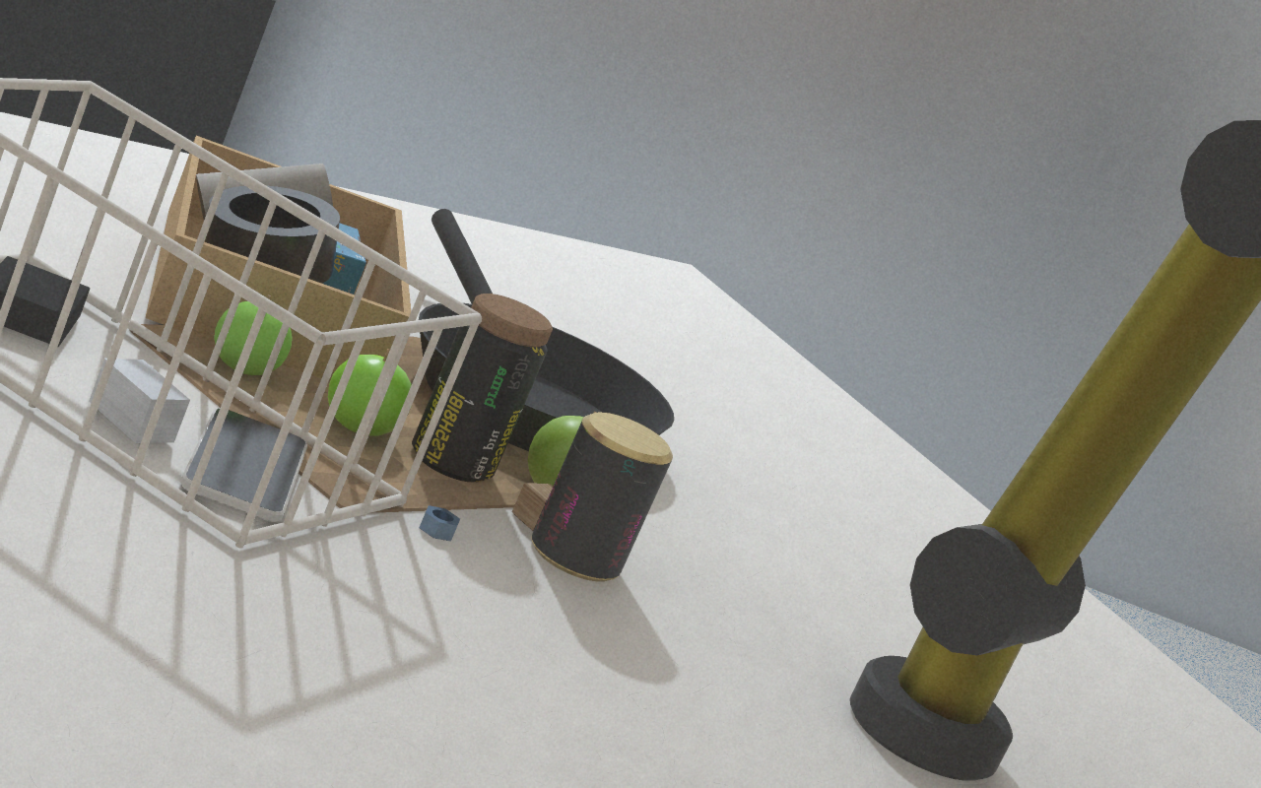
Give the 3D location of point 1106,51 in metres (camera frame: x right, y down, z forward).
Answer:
(0.915, -0.658, 4.488)

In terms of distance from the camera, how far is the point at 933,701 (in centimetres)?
169.9

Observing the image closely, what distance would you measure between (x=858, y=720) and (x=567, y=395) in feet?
1.694

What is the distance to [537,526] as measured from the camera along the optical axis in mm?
1773

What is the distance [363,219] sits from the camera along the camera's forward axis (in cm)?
217.2

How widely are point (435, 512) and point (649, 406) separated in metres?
0.397

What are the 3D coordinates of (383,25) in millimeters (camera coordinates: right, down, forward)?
(-471, -704, 4454)

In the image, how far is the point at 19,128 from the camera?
2202 mm

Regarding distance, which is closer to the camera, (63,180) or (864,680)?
(63,180)

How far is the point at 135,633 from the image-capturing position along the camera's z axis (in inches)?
55.20

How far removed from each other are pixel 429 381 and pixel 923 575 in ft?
1.690

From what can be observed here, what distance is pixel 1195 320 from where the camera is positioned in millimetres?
1582

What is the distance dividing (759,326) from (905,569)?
610 millimetres

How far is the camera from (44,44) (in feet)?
12.027

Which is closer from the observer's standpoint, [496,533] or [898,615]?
[496,533]

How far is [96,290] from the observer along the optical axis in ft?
6.226

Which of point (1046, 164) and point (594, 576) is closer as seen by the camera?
point (594, 576)

